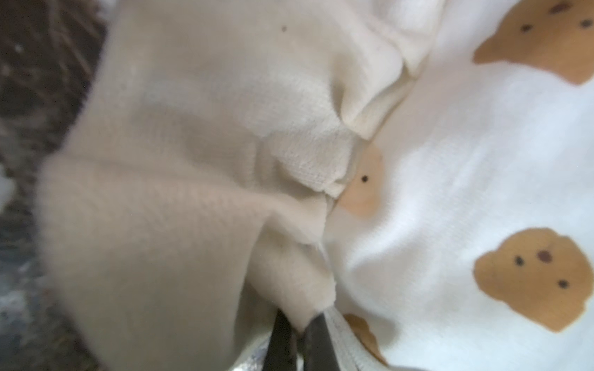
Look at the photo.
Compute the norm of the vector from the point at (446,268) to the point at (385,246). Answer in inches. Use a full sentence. The point at (446,268) and the point at (385,246) are 0.8 inches apart.
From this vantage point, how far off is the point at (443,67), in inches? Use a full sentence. In this image, the depth of the point at (443,67) is roughly 3.2 inches.
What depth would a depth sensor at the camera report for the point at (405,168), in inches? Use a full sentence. From the look of it, the point at (405,168) is 3.1 inches from the camera.
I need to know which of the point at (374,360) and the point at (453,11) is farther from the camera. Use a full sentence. In this photo, of the point at (374,360) and the point at (453,11), the more distant one is the point at (374,360).
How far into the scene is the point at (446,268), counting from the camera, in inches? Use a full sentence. Relative to the camera, the point at (446,268) sits at a depth of 3.2 inches.
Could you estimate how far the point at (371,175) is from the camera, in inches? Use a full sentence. In camera coordinates, the point at (371,175) has a depth of 3.5 inches.
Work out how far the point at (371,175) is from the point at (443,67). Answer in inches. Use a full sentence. A straight line from the point at (371,175) to the point at (443,67) would be 1.7 inches long.
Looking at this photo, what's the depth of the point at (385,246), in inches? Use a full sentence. The point at (385,246) appears at a camera distance of 3.4 inches.
